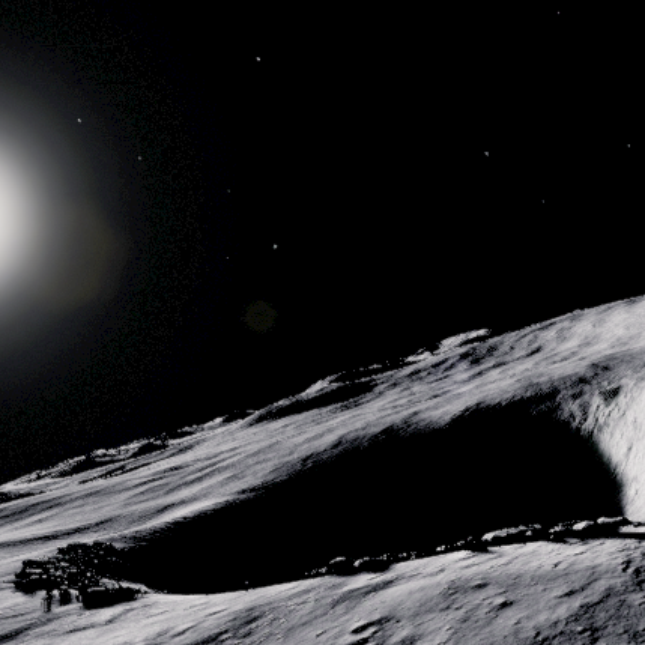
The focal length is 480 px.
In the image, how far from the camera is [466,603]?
13984 millimetres

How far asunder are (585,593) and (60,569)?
45271 mm

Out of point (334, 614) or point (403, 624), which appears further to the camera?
point (334, 614)

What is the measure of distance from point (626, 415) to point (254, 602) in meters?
74.9

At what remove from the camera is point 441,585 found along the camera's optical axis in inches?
614

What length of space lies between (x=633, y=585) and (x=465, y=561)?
20.2 ft

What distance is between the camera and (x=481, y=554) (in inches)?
720

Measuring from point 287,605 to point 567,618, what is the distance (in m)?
10.1

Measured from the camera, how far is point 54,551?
183 ft

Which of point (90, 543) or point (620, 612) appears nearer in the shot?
point (620, 612)

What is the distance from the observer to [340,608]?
16.2m

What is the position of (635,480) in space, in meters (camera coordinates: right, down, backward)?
(43.38, 22.06, -63.63)

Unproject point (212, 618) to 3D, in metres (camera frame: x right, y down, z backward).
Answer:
(-4.27, 11.75, -18.64)

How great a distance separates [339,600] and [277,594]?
14.1ft

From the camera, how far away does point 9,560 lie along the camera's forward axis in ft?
173

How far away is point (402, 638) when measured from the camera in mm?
13098

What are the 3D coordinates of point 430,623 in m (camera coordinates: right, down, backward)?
(3.18, 8.78, -13.44)

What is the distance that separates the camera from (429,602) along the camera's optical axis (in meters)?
14.7

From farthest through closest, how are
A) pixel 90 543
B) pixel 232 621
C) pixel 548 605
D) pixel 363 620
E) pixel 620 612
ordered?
1. pixel 90 543
2. pixel 232 621
3. pixel 363 620
4. pixel 548 605
5. pixel 620 612

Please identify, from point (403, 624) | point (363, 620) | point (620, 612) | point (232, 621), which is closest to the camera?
point (620, 612)

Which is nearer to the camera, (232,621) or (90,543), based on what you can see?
(232,621)

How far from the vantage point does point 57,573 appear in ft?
127

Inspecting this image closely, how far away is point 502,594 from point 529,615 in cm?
149
